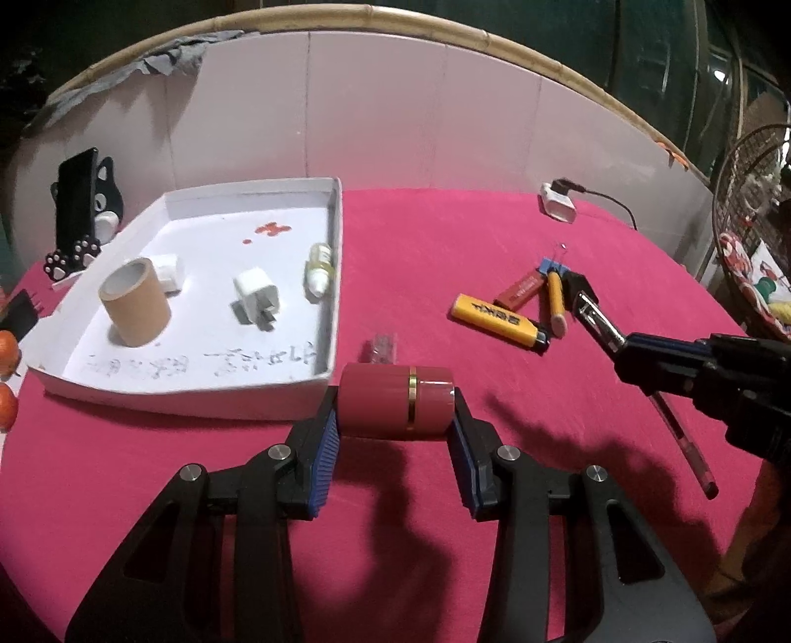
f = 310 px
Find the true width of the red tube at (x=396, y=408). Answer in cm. The red tube at (x=396, y=408): about 2.7 cm.
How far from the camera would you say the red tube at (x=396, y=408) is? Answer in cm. Depth: 10.1 cm.
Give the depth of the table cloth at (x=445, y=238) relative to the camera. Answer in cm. It's roughly 32.9 cm from the lens.
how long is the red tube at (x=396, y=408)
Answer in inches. My estimate is 1.6 in.
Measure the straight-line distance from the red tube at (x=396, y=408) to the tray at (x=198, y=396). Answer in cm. Looks like 9.8 cm.
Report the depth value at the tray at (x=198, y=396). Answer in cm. 12.3 cm or so.
